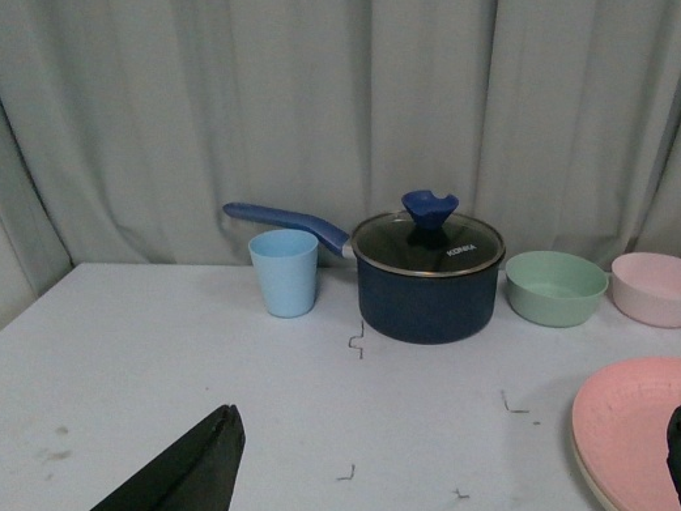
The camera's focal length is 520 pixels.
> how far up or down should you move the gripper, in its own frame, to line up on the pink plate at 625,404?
down: 0.244 m
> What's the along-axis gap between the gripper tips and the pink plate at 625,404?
roughly 0.278 m
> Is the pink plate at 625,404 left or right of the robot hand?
right
